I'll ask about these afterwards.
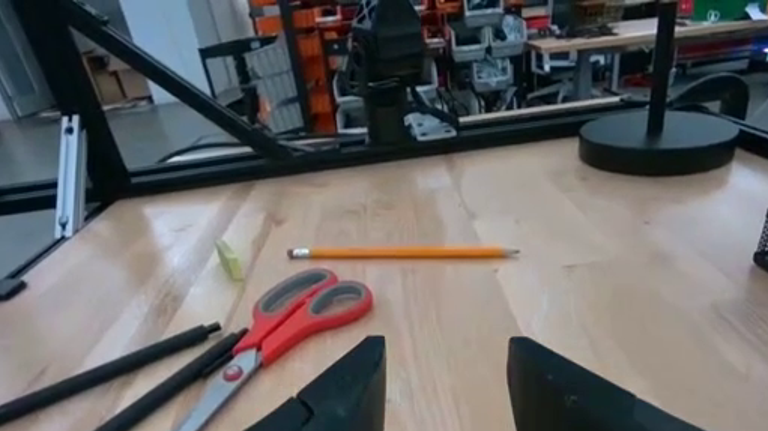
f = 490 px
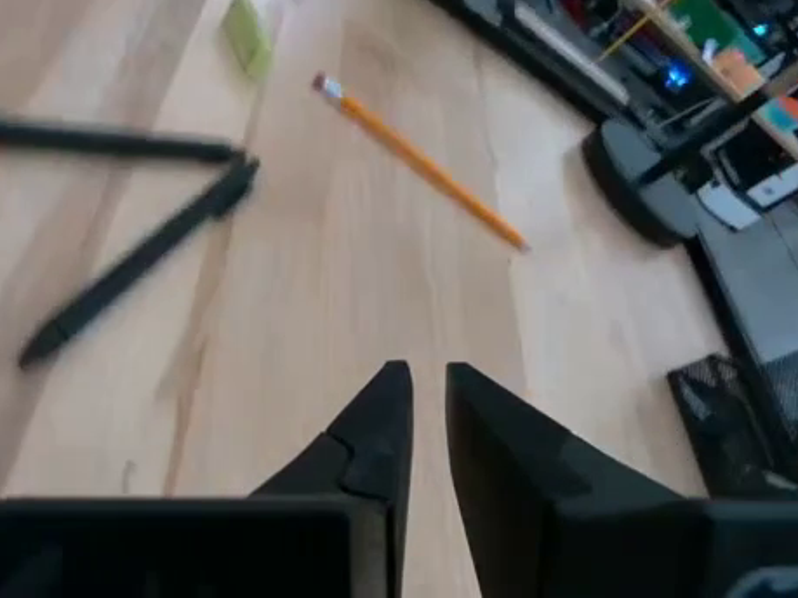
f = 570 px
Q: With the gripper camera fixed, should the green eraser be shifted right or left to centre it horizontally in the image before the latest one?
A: right
